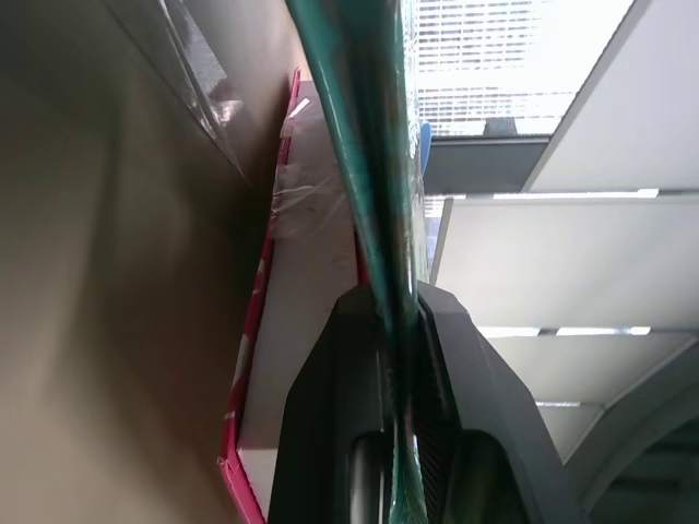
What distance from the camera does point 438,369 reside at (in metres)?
0.066

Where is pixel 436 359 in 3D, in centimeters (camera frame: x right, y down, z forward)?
(1.4, 1.5, 6.7)

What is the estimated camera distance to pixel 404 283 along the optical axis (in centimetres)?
7.3

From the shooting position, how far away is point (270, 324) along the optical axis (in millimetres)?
107

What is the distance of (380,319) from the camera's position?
7.5cm

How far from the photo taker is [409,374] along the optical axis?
0.250 feet

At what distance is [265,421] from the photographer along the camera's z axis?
8.8 cm

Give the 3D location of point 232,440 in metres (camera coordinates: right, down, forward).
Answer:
(-0.024, 0.036, 0.088)

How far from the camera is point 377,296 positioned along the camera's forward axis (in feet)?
0.247

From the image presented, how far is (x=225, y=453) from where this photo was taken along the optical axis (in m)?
0.087

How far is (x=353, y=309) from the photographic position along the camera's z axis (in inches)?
2.98

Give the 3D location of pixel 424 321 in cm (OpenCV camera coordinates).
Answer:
(1.3, 1.0, 7.3)
